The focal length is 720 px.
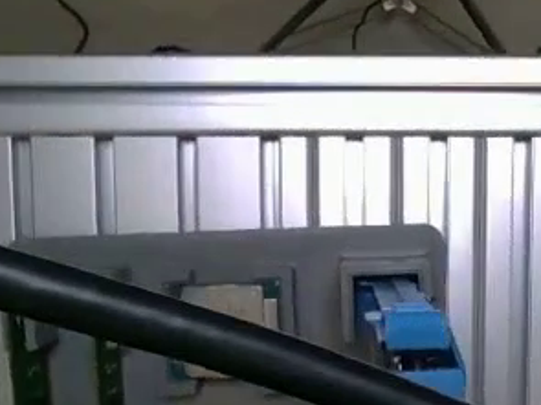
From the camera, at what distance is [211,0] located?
4.032 ft

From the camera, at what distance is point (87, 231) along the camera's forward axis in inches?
14.19

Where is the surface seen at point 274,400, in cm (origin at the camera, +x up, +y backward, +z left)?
(-9.5, -34.2, -0.2)

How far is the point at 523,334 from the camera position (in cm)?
33.4

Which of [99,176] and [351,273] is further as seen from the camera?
[99,176]

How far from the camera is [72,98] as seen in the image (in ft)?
1.199

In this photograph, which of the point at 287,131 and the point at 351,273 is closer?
the point at 351,273

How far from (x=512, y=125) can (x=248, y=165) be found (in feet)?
0.418

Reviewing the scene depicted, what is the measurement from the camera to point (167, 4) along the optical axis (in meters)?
1.237

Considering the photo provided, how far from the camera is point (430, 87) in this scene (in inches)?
13.52

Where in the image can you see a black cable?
[162, 317]

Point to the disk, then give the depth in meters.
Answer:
[409,336], 0.178 meters

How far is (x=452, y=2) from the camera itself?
1.111m

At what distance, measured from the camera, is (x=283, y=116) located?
352mm

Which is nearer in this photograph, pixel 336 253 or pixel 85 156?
pixel 336 253

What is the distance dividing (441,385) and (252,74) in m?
0.210

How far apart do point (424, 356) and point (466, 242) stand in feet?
0.539

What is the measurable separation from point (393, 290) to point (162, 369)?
13.0 cm

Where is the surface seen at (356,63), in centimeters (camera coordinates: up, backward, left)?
(6.5, -34.7, -4.2)
